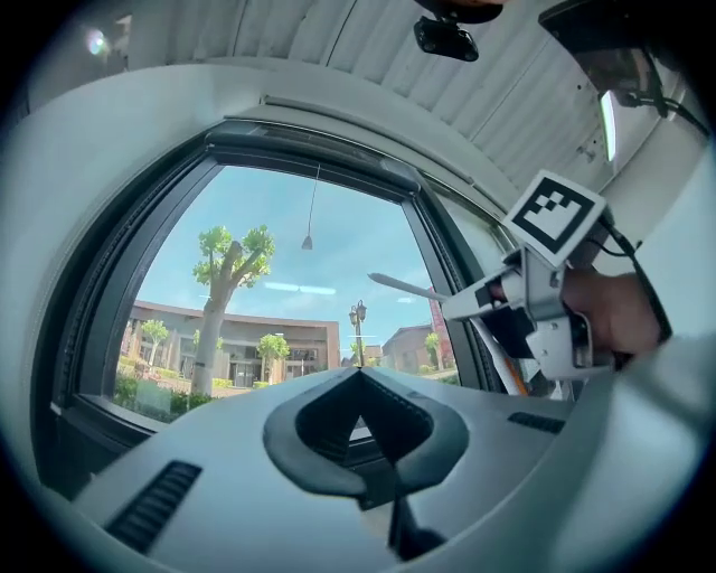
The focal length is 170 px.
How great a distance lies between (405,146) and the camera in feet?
3.308

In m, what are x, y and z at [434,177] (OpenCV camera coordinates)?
(0.401, -0.567, 0.751)

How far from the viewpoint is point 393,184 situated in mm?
610

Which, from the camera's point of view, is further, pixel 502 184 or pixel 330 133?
pixel 502 184

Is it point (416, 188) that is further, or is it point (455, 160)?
point (455, 160)

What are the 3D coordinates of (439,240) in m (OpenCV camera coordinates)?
(0.266, -0.150, 0.514)

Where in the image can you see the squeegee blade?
(408, 290)

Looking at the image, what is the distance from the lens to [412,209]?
24.96 inches

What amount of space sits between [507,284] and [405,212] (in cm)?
63.5

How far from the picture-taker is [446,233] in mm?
522

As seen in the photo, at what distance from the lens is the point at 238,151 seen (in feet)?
1.304

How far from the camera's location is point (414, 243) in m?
0.605

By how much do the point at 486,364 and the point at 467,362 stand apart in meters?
0.048

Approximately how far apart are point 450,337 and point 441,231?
352 mm

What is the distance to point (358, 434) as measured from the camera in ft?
0.677

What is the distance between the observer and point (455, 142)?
3.524ft

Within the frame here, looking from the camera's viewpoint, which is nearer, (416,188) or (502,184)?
(416,188)

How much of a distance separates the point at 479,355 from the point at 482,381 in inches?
2.51
